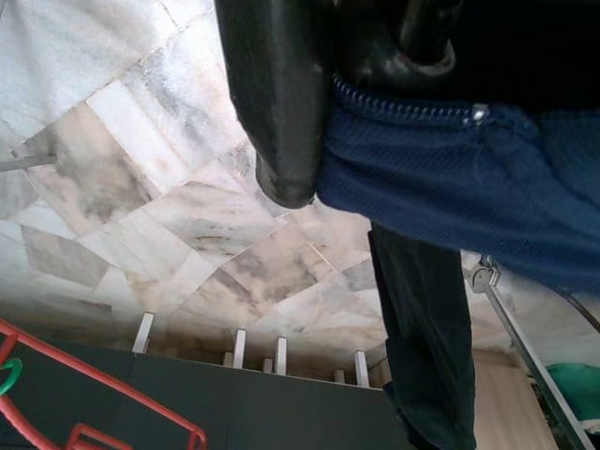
Operator: Does pixel (115, 278) or pixel (101, 201) sit farther from the camera? Return JSON.
Robot: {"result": "pixel (115, 278)"}
Operator: I want to know how far pixel (150, 202) is from the camera. Answer in centimeters. Return JSON.
Robot: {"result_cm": 105.9}
Operator: Pixel (14, 136) is how far from the camera (centimeters)? Return JSON.
Robot: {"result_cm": 90.2}
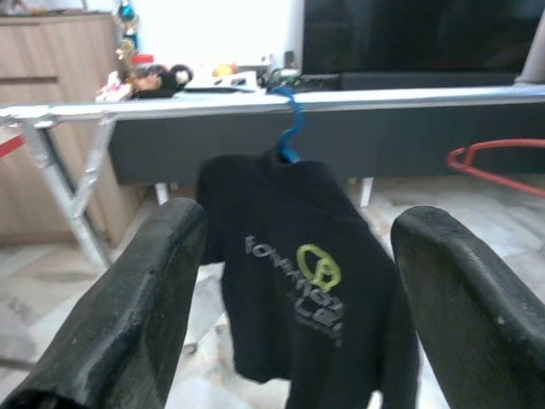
Operator: Does pixel (501, 301) or pixel (331, 219) sit farther from the camera? Return JSON.
Robot: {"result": "pixel (331, 219)"}
Operator: I want to know how far pixel (335, 329) is from the camera. Answer in centimeters. Return JSON.
Robot: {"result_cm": 44.7}
Operator: Pixel (148, 293) is how far from the camera (centimeters)? Return JSON.
Robot: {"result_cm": 6.3}
